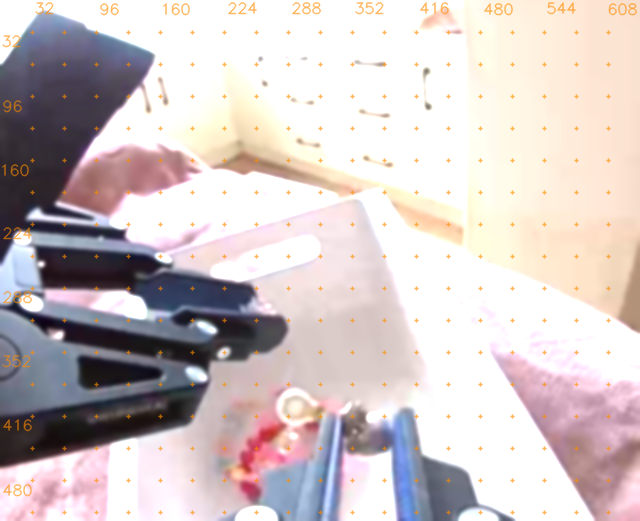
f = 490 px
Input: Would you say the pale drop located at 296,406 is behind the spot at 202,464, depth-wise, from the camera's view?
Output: No
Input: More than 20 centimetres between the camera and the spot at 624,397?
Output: Yes
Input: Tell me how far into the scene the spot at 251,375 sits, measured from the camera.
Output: 35.5 centimetres
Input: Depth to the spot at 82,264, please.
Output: 17.3 centimetres
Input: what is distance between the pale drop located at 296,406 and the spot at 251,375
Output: 23.3 centimetres
